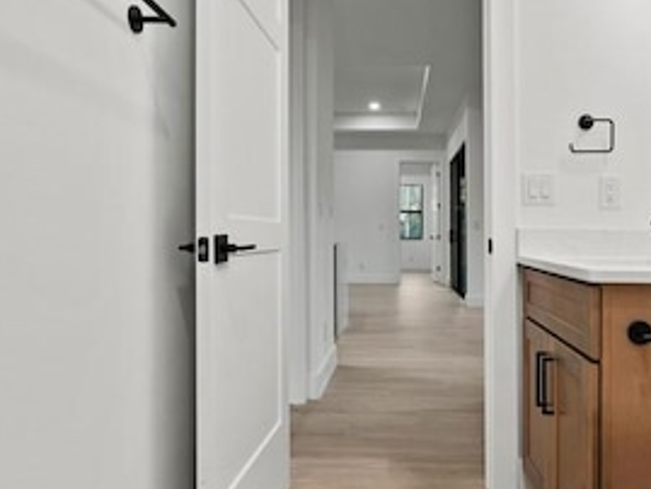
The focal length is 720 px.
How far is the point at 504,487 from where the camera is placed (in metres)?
2.42

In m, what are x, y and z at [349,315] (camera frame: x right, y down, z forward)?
(0.24, 0.75, 7.62)

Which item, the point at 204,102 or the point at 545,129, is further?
the point at 545,129

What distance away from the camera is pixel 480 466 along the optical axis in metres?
2.73

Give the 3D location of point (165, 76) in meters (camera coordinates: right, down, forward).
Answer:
(-0.36, -0.37, 1.59)

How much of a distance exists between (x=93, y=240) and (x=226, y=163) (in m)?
0.48

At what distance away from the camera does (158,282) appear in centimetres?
151

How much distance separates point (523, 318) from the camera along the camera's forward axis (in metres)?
2.37

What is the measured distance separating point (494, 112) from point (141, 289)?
1426 mm

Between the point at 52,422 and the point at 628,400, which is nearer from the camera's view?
the point at 52,422

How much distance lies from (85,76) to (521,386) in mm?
1783

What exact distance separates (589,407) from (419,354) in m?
3.62

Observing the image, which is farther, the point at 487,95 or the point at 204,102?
the point at 487,95

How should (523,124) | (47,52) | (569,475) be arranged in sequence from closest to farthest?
1. (47,52)
2. (569,475)
3. (523,124)

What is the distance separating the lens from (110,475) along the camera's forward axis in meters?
1.24

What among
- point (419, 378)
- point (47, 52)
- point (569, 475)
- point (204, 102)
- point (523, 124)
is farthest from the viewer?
point (419, 378)

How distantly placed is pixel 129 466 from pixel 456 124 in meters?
9.64

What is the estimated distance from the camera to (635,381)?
1.54 metres

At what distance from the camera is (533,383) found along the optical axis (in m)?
2.23

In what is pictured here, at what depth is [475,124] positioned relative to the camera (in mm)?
7958

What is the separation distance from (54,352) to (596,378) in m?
1.12

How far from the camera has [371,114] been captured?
1056 cm

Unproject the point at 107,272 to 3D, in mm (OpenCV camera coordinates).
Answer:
(-378, 48, 1238)
